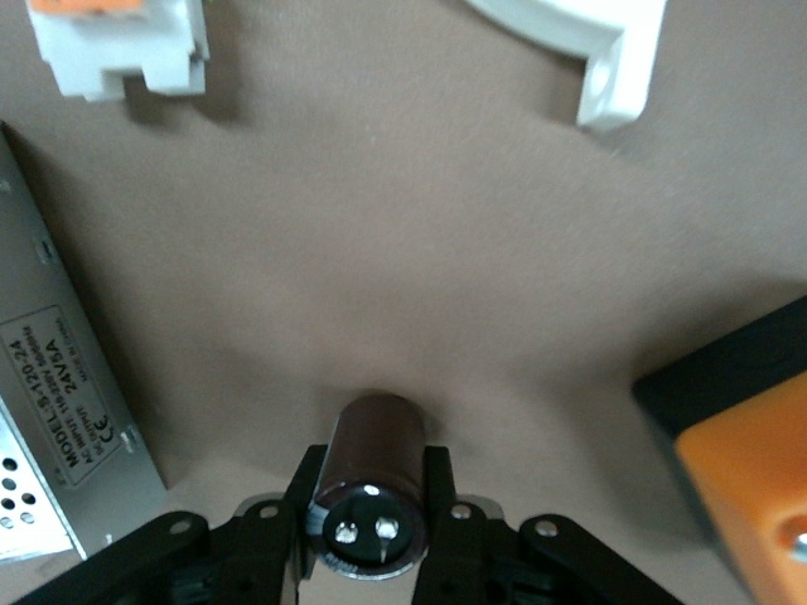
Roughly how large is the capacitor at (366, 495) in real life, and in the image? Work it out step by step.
Actual size ≈ 5.0 cm
Endpoints: (366, 396), (366, 579)
Apparent size = 579 - 396 = 183 px
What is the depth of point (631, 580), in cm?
9.3
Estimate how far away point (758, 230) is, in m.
0.139
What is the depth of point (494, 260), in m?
0.143
